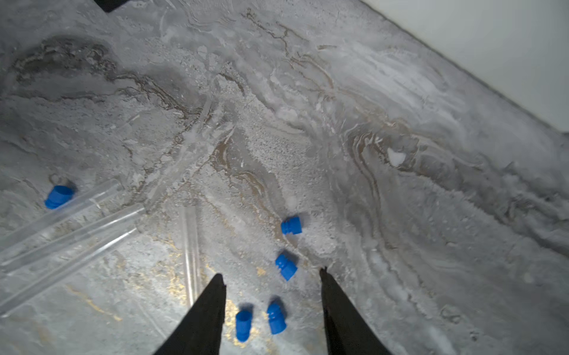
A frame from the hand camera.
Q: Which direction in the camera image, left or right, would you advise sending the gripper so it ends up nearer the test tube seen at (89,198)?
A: left
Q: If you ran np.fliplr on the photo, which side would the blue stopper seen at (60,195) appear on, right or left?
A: right
